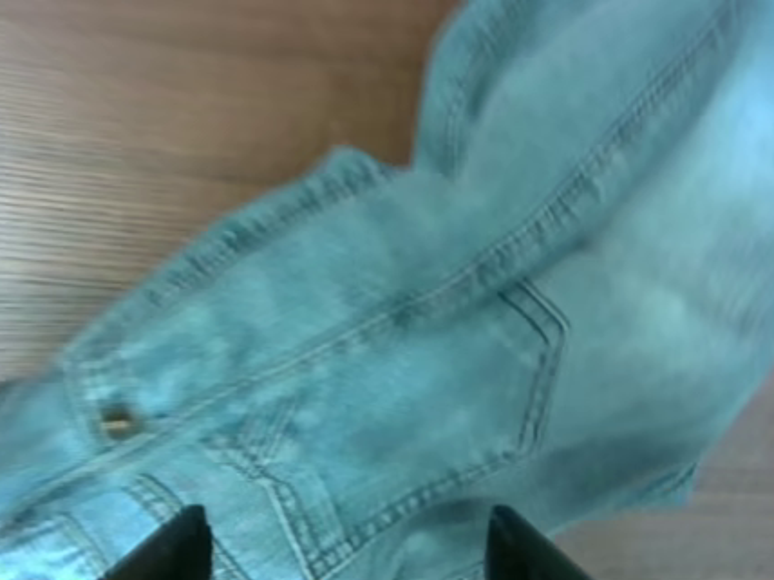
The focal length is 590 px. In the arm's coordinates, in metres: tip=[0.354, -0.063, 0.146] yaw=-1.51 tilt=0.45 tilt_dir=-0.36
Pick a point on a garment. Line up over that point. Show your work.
Garment: pixel (471, 331)
Spot straight below the gripper: (282, 393)
Error right in the image ≈ 0.083 m
Error up in the image ≈ 0.024 m
Image right, in the arm's axes = (cos(yaw), sin(yaw)) = (cos(-1.51), sin(-1.51)) = (0.061, -0.998)
Image up, in the arm's axes = (-sin(yaw), cos(yaw)) = (0.998, 0.061)
Move = error right * image right + error up * image up = 0.083 * (0.061, -0.998) + 0.024 * (0.998, 0.061) = (0.029, -0.081) m
Target = tip + move = (0.354, -0.063) + (0.029, -0.081) = (0.383, -0.144) m
Length of the move = sqrt(0.029^2 + (-0.081)^2) = 0.086 m
Lined up before moving (within 0.02 m)? 0.086 >= 0.02, so no
